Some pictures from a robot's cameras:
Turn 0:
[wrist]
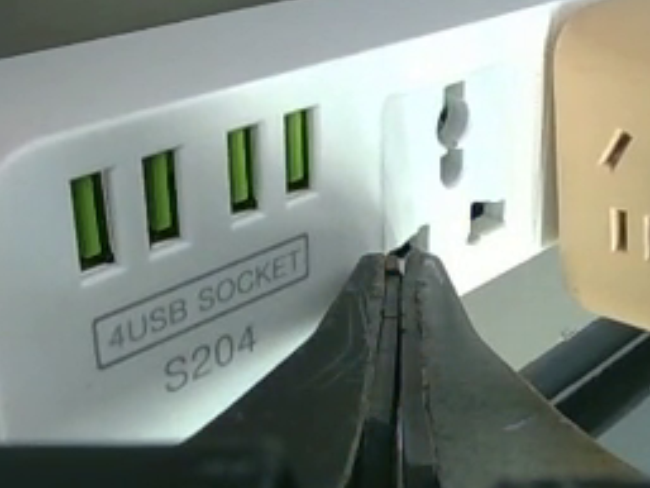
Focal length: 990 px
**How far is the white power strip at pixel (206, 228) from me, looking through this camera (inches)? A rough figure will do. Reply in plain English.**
Measured from the camera, the white power strip at pixel (206, 228) is 5in away.

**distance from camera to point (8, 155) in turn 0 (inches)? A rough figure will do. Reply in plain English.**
The depth of point (8, 155) in turn 0 is 4in.

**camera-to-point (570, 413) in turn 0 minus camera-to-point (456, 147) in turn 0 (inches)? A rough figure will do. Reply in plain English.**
The camera's distance to point (570, 413) in turn 0 is greater than its distance to point (456, 147) in turn 0 by 6in.

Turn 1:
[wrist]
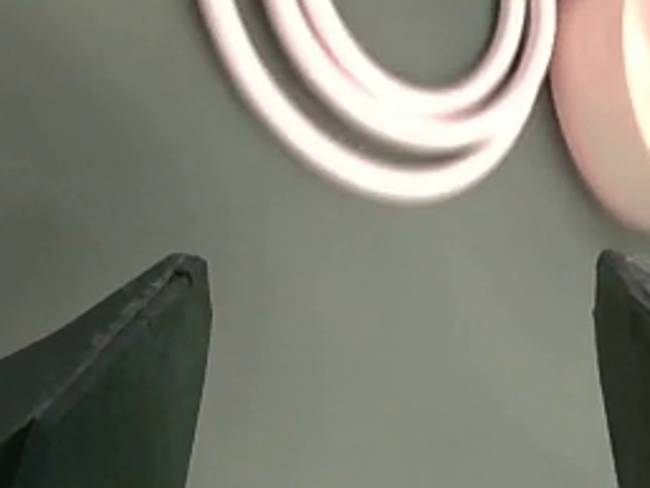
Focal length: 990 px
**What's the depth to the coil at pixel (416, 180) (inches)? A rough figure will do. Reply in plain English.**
In camera coordinates, the coil at pixel (416, 180) has a depth of 10in.

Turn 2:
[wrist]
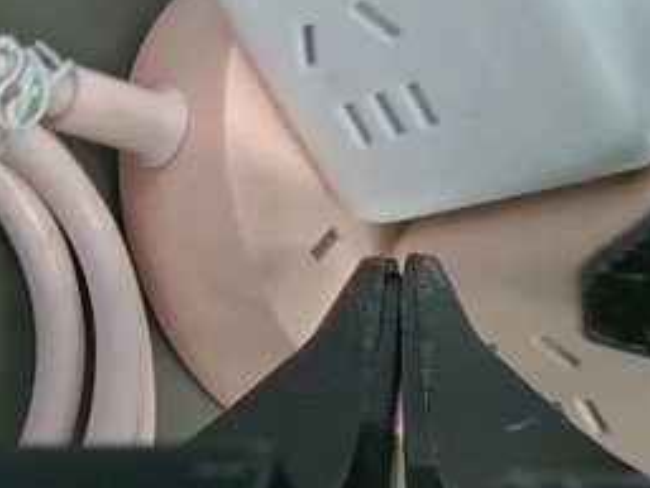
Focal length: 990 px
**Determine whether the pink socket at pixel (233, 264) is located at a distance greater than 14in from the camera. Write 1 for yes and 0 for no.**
0

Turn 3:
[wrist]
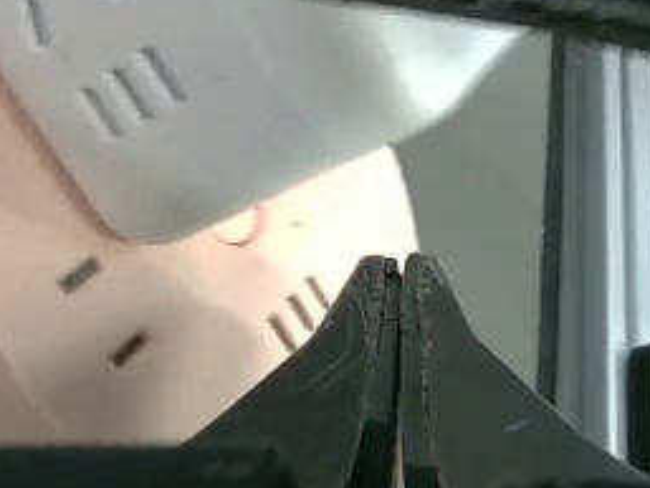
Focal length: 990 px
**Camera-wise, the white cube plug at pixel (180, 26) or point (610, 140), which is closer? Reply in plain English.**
Looking at the white cube plug at pixel (180, 26) and point (610, 140), what sits nearer the lens is the white cube plug at pixel (180, 26).

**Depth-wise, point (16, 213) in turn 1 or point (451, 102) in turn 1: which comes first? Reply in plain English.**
Comparing point (16, 213) in turn 1 and point (451, 102) in turn 1, the smaller distance from the camera belongs to point (16, 213) in turn 1.

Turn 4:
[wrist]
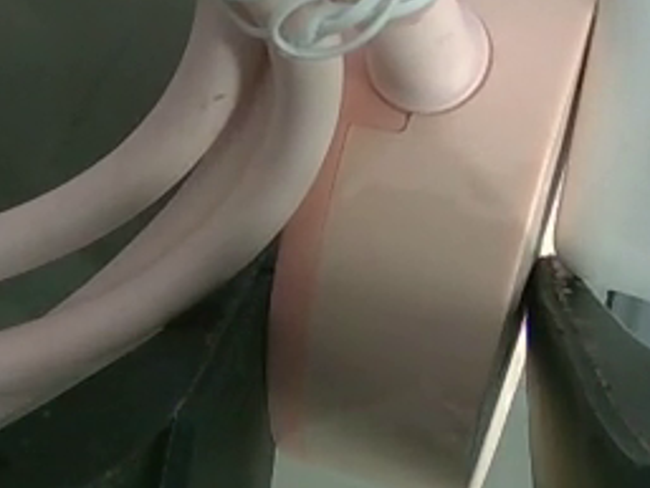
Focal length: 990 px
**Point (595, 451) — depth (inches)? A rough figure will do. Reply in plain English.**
Point (595, 451) has a depth from the camera of 3in.

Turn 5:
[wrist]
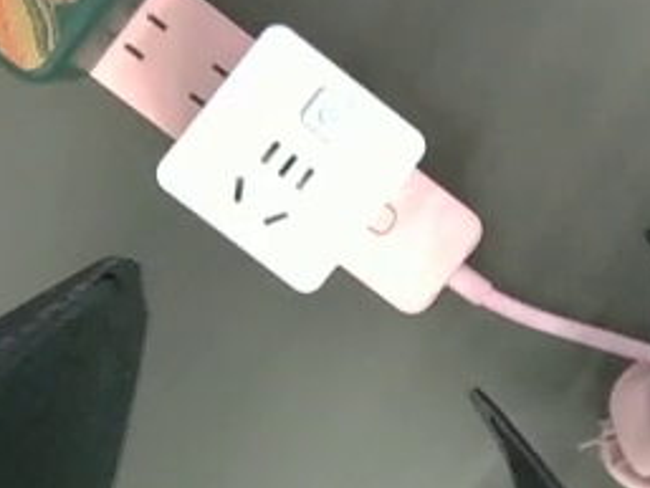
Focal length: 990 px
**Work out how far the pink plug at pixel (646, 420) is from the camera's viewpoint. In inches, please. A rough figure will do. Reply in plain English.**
The pink plug at pixel (646, 420) is at a depth of 14in.

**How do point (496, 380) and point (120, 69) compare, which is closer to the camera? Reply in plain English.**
Looking at point (496, 380) and point (120, 69), what sits nearer the lens is point (120, 69).

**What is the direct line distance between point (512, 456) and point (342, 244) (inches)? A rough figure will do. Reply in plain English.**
The Euclidean distance from point (512, 456) to point (342, 244) measures 3in.

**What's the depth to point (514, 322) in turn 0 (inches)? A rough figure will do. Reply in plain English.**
The distance from the camera to point (514, 322) in turn 0 is 10in.

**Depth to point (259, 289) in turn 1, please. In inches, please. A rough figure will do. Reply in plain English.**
Point (259, 289) in turn 1 is at a depth of 9in.

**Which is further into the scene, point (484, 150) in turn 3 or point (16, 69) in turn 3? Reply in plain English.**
Between point (484, 150) in turn 3 and point (16, 69) in turn 3, the one lying at greater depth is point (484, 150) in turn 3.

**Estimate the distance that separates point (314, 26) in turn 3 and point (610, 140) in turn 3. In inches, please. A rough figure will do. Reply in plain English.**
Taking depth into account, point (314, 26) in turn 3 and point (610, 140) in turn 3 are 11in apart.

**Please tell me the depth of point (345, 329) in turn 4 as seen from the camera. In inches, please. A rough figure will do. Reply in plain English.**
The camera is separated from point (345, 329) in turn 4 by 5in.

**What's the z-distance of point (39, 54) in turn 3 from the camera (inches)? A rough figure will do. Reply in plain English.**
Along the camera's viewing axis, point (39, 54) in turn 3 is 5in out.

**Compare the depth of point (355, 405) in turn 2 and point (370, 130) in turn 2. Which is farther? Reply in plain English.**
Of point (355, 405) in turn 2 and point (370, 130) in turn 2, the camera is farther from point (370, 130) in turn 2.

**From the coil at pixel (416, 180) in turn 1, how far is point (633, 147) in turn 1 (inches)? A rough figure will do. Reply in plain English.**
Point (633, 147) in turn 1 lies at a distance from the coil at pixel (416, 180) in turn 1 of about 3in.

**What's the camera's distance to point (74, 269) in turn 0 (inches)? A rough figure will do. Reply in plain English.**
From the lens, point (74, 269) in turn 0 is about 5in away.

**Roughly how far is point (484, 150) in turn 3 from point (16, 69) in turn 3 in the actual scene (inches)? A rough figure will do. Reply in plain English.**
From point (484, 150) in turn 3 to point (16, 69) in turn 3 it is 7in.

